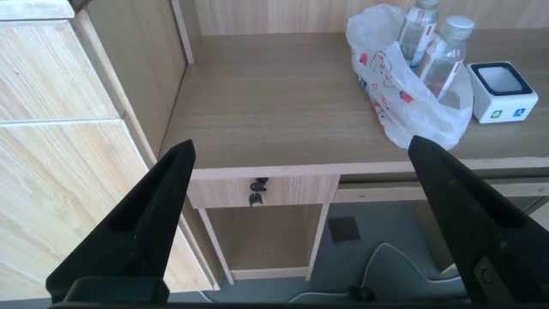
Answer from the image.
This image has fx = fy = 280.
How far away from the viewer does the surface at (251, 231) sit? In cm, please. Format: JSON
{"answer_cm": 98.0}
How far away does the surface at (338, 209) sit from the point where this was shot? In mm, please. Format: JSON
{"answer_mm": 1141}
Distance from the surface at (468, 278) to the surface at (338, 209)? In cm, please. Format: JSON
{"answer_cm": 108.6}
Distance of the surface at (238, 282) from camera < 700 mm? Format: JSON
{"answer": false}
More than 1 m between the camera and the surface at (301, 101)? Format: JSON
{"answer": false}
